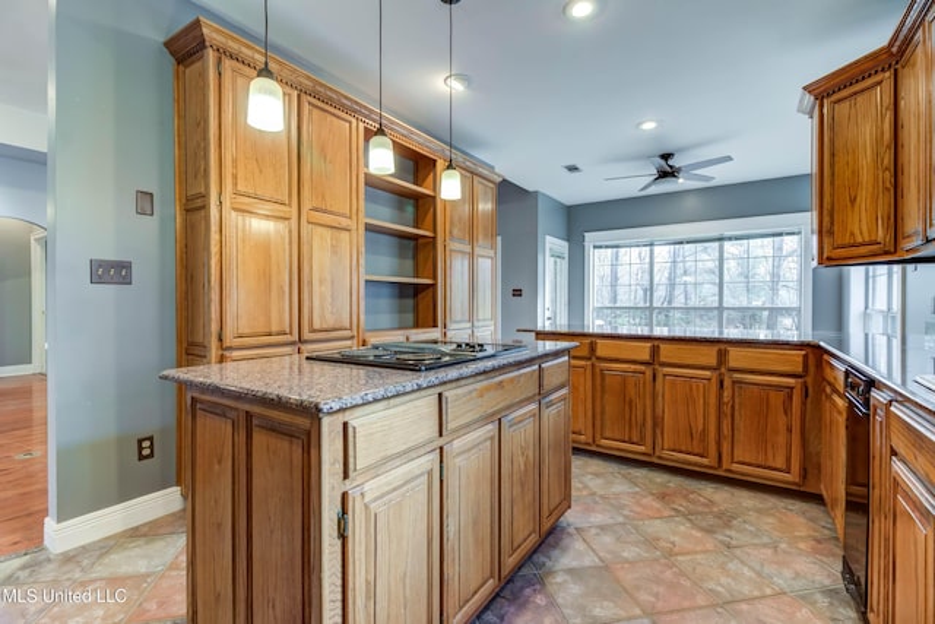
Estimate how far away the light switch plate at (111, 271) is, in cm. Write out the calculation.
Edge pixels: (89, 271), (132, 272)
Actual size ≈ 20.7 cm
Size in pixels = √((132 − 89)² + (272 − 271)²) = 43 px
Focal length ≈ 450 px
Depth = focal length × actual size ÷ size in pixels = 450 × 20.7 ÷ 43 = 216.6 cm
